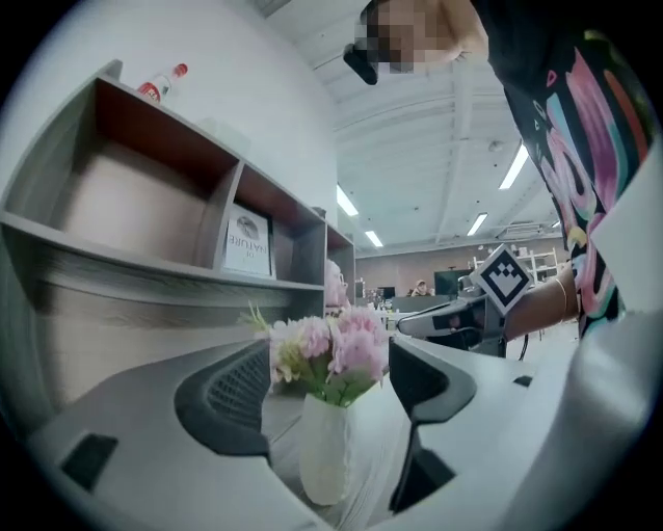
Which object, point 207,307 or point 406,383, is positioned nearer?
point 406,383

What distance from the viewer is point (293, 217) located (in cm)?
48.7

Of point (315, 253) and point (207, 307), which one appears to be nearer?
point (207, 307)

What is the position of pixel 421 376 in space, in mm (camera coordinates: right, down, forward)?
(38, 47, 53)

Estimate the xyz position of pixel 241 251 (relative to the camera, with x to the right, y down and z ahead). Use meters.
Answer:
(-0.214, -0.032, 0.344)

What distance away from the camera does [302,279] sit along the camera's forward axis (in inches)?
20.50

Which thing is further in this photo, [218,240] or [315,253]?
[315,253]

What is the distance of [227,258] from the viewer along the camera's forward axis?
0.304 m

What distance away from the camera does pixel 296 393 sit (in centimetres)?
42.3

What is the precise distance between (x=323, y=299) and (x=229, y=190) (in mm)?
366

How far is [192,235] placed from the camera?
0.275 metres

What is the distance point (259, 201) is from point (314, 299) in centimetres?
33.2

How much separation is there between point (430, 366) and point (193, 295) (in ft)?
1.290

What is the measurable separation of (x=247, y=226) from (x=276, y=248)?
0.138 m

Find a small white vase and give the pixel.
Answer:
(325, 452)

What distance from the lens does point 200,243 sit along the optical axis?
262 millimetres

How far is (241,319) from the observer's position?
1.183ft

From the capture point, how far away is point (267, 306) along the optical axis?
433mm
